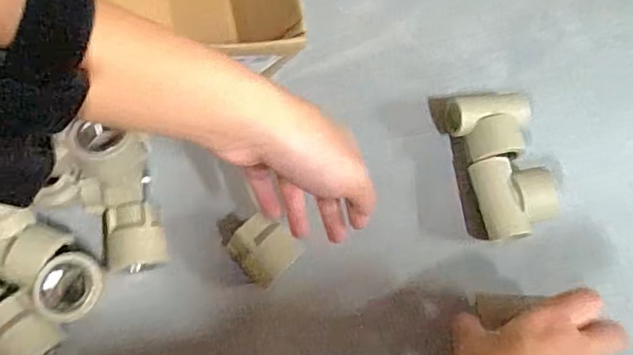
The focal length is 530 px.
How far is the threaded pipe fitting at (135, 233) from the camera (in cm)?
40.3
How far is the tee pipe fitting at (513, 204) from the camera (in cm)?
43.4
